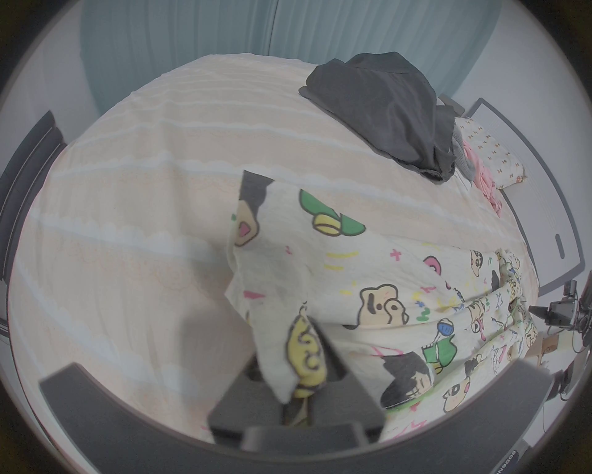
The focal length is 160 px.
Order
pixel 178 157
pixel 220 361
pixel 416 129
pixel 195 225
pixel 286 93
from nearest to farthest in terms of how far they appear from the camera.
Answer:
pixel 220 361 → pixel 195 225 → pixel 178 157 → pixel 416 129 → pixel 286 93

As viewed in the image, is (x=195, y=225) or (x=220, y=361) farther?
(x=195, y=225)

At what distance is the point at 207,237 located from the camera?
95 millimetres

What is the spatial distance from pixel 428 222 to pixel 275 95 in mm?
305

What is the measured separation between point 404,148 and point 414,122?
0.041 metres

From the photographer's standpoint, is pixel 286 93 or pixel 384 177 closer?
pixel 384 177

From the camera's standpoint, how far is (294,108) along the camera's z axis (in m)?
0.206

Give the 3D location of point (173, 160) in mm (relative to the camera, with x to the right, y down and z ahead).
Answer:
(-112, -71, 116)

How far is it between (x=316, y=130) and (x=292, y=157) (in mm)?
75

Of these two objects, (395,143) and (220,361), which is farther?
(395,143)

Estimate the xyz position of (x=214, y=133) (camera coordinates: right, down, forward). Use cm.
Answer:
(-8.7, -11.2, 14.4)

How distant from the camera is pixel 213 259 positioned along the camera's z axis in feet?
0.293

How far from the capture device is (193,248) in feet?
0.293

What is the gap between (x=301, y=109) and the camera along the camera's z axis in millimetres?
209

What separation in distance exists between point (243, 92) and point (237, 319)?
0.334 meters

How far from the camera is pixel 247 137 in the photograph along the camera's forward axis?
149 mm

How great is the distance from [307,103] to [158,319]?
1.093ft

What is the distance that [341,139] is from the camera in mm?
184

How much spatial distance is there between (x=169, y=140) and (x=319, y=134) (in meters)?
0.175

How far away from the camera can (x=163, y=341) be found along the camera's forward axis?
6.2 centimetres

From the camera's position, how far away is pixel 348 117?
0.641ft

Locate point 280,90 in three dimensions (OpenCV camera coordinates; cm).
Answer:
(-2.8, -28.6, 24.3)

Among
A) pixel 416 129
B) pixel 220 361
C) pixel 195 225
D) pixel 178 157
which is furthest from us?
pixel 416 129
